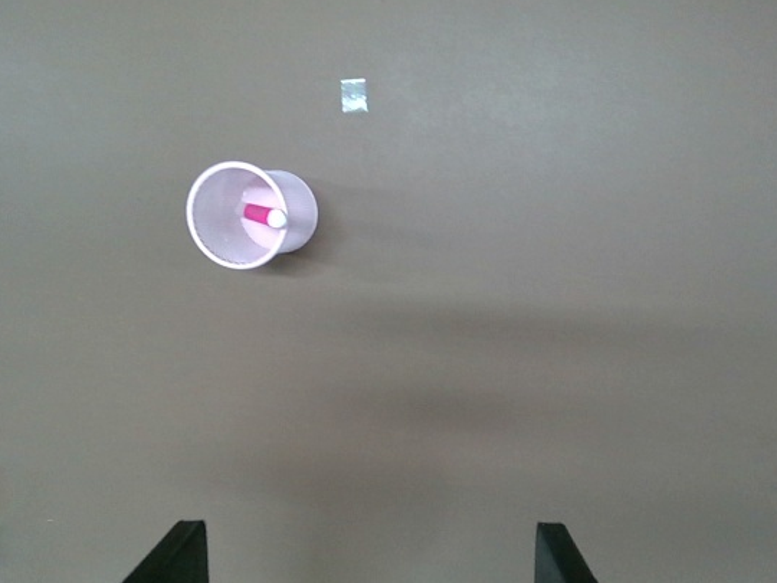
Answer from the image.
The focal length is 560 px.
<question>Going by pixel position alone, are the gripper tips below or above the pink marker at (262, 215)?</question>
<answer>The gripper tips appear below the pink marker at (262, 215) in the picture.</answer>
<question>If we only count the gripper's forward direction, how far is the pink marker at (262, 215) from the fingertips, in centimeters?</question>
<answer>That'd be 39.6 cm.</answer>
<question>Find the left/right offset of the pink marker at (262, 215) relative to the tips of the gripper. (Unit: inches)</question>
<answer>Approximately 5.3 in left.</answer>
